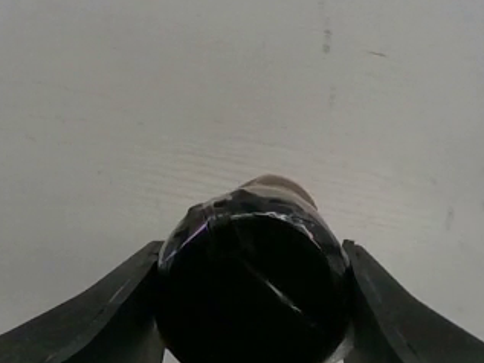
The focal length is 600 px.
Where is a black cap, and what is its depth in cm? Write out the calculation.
Location: (251, 296)
Opposite edges: (159, 333), (344, 252)
Span in the image = √((344 - 159)² + (333 - 252)²) = 202 px
True span ≈ 4.1 cm
Distance from the camera = focal length × true span / span in the image = 600 × 4.1 / 202 = 12.2 cm
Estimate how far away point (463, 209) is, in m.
0.376
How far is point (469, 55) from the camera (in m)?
0.389
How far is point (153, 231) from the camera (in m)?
0.359
